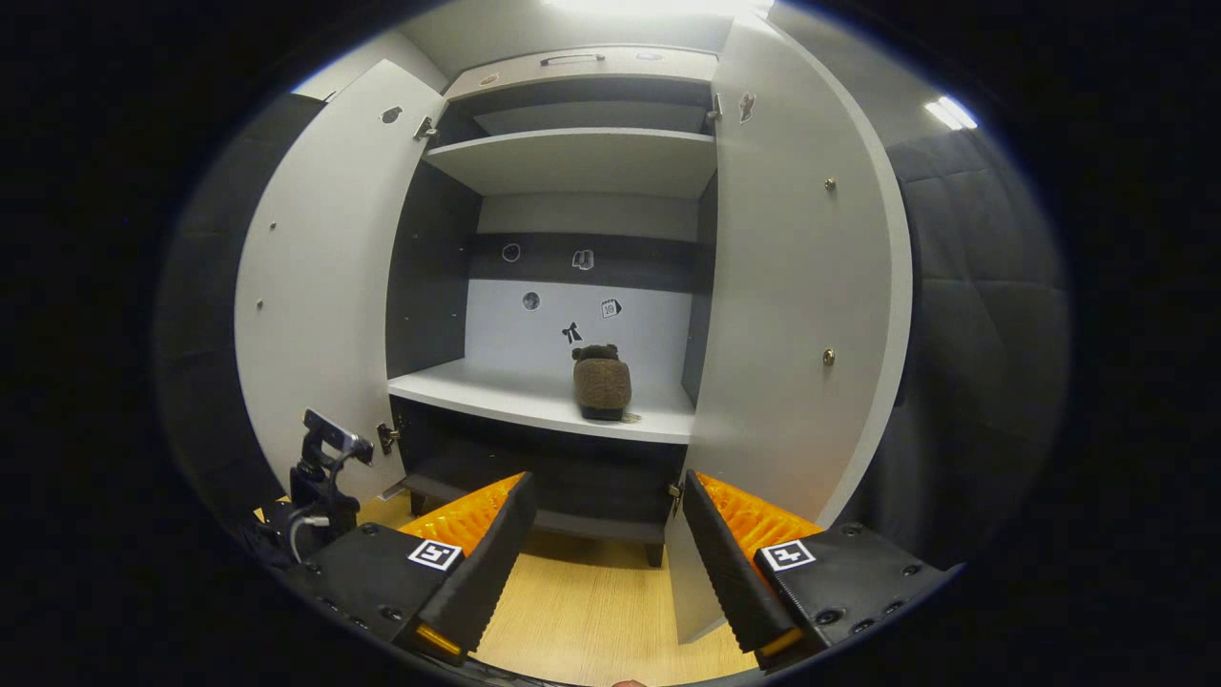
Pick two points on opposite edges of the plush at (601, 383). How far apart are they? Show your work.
Real size ≈ 7.0 cm
Opposite edges: (575, 385), (629, 381)
Apparent size = sqrt((629 - 575)^2 + (385 - 381)^2) = 54 px
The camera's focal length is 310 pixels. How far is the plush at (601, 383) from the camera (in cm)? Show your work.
Depth = focal length * real size / apparent size = 310 * 7.0 / 54 = 40.2 cm
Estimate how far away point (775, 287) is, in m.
0.18
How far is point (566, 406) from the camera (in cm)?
43.2
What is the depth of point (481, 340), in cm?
64.3
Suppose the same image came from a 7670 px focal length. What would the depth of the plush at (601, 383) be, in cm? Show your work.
Depth = focal length * real size / apparent size = 7670 * 7.0 / 54 = 994.3 cm
